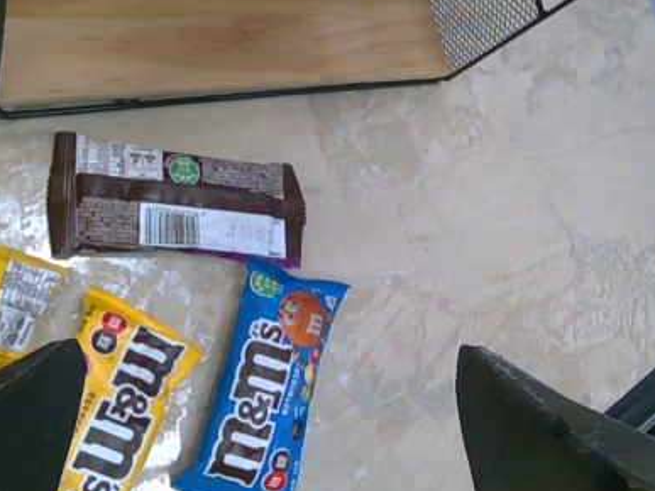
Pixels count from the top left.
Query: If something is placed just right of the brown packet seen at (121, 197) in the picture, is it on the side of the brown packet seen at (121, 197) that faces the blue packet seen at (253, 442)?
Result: yes
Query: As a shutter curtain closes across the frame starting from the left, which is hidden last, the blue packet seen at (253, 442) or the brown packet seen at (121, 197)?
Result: the blue packet
